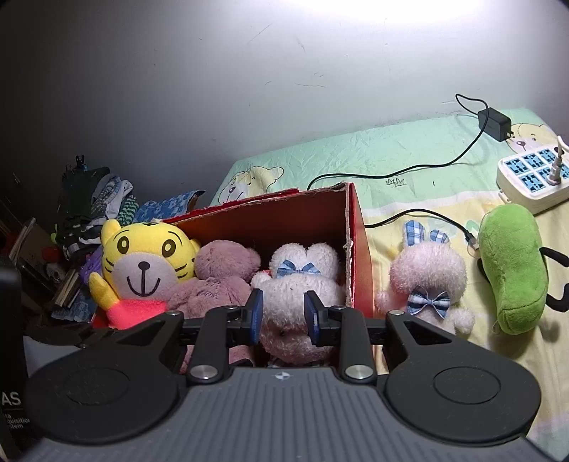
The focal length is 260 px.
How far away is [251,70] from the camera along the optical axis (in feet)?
1.59

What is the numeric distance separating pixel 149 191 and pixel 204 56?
1.700 ft

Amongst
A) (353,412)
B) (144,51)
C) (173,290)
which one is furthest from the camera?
(144,51)

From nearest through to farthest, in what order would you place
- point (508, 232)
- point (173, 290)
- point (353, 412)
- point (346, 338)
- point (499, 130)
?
point (353, 412), point (346, 338), point (508, 232), point (173, 290), point (499, 130)

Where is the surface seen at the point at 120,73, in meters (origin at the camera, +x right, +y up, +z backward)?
(-0.427, 0.409, -0.508)

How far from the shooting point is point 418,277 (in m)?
0.21

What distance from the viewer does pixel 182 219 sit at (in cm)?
30.2

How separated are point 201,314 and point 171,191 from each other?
67.6 centimetres

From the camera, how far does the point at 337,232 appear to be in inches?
10.57

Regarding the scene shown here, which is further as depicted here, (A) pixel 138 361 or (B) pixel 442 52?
(B) pixel 442 52

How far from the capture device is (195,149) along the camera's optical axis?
66.8cm

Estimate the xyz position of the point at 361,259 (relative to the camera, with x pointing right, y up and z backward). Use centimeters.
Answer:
(6.1, -2.3, -20.3)

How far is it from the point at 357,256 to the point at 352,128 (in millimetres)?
446

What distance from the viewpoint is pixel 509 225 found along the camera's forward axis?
0.18 meters

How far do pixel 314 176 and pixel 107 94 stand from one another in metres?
0.63

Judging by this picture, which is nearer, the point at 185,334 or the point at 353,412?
the point at 353,412

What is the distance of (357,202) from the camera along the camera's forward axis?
234 mm

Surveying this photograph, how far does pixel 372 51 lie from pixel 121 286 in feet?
1.83

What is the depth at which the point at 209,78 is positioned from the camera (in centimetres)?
51.0

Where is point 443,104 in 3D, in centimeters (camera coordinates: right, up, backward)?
(33.8, 26.6, -44.2)

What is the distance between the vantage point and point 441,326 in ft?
0.63

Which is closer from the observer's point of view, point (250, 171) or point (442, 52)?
point (442, 52)

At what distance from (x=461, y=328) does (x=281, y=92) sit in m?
0.53
